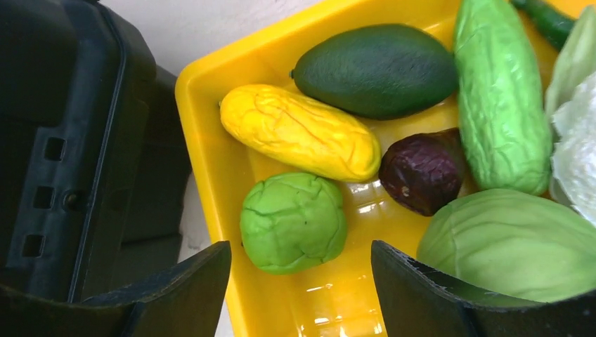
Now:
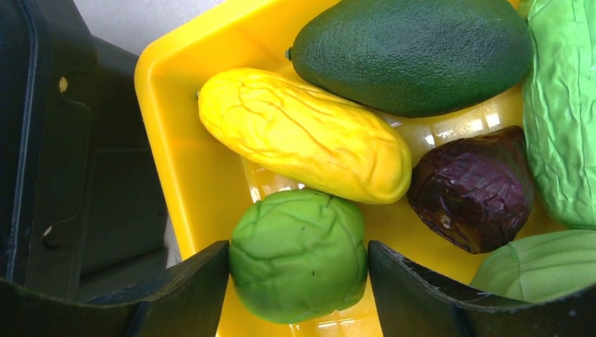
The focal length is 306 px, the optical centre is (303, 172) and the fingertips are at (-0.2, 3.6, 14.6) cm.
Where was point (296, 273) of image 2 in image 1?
[292, 223]
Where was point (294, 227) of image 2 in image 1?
[291, 192]
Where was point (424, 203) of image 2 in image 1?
[389, 179]
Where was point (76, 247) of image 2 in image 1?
[124, 215]
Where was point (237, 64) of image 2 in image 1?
[251, 81]
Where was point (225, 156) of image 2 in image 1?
[237, 152]
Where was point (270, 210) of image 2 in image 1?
[273, 183]
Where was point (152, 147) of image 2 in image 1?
[187, 139]
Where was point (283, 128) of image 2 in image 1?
[287, 125]
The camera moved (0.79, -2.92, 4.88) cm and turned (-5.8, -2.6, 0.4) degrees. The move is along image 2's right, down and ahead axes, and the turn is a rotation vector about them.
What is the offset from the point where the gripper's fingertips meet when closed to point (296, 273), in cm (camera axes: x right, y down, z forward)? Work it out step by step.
In image 1: (292, 223)
Lens distortion: small
Without the rotation = (292, 223) rotated by (5.8, 2.6, -0.4) degrees = (306, 192)
Shift in y = 192 - 273 = -81 px
Pixels from centre = 192 - 172 = 20 px
Depth = (focal length · move down - pixels from centre · move ahead) / shift = (306 · (-2.92) - 20 · 4.88) / (-81) = (-893.52 - 97.6) / (-81) = -991.12 / (-81) = 12.2 cm
Right of the camera = (x - centre x) · depth / focal length = (296 - 303) · 12.2 / 306 = -0.3 cm
Down from the camera = (y - centre y) · depth / focal length = (273 - 172) · 12.2 / 306 = 4.0 cm
From the fingertips = (right, down, depth) - fingertips = (-0.3, 4.0, 12.2) - (-0.2, 3.6, 14.6) = (-0.1, 0.4, -2.4) cm
Between the fingers? maybe
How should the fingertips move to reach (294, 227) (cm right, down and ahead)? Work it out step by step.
In image 1: (291, 192)
Lens distortion: small
Without the rotation = (291, 192) rotated by (5.8, 2.6, -0.4) degrees = (305, 161)
Shift in y = 161 - 227 = -66 px
Pixels from centre = 161 - 172 = -11 px
Depth = (focal length · move down - pixels from centre · move ahead) / shift = (306 · (-2.92) - (-11) · 4.88) / (-66) = (-893.52 - (-53.68)) / (-66) = -839.84 / (-66) = 12.7 cm
Right of the camera = (x - centre x) · depth / focal length = (294 - 303) · 12.7 / 306 = -0.4 cm
Down from the camera = (y - centre y) · depth / focal length = (227 - 172) · 12.7 / 306 = 2.3 cm
From the fingertips = (right, down, depth) - fingertips = (-0.4, 2.3, 12.7) - (-0.2, 3.6, 14.6) = (-0.2, -1.3, -1.9) cm
Between the fingers? no
